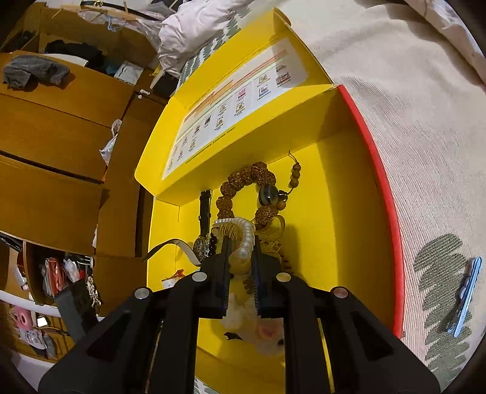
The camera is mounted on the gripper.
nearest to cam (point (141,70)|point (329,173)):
point (329,173)
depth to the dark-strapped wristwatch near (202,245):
239 millimeters
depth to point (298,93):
138 millimeters
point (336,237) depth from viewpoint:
133 millimeters
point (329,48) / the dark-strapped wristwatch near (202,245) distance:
310 millimeters
